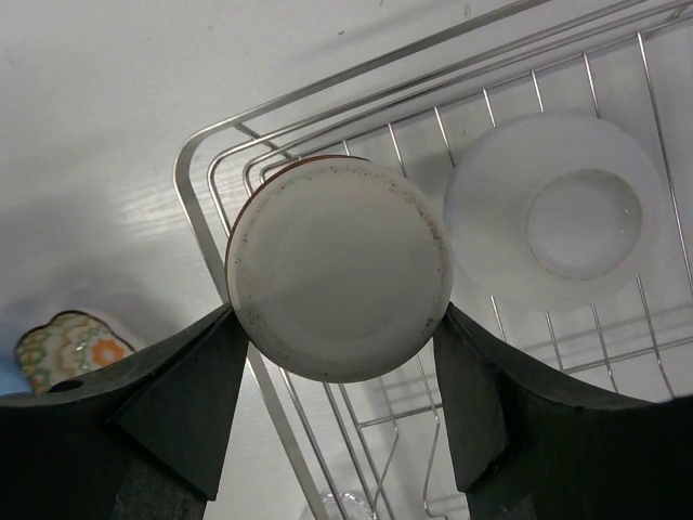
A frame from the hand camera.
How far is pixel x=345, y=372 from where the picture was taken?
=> Maybe 12.9 cm.
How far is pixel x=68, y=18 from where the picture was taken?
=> Maybe 28.9 cm.
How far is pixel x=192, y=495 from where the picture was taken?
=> Maybe 9.8 cm.
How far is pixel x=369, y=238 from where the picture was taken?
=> Maybe 12.3 cm.
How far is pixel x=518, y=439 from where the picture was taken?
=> Maybe 7.0 cm.
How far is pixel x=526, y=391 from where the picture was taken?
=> Maybe 7.2 cm.
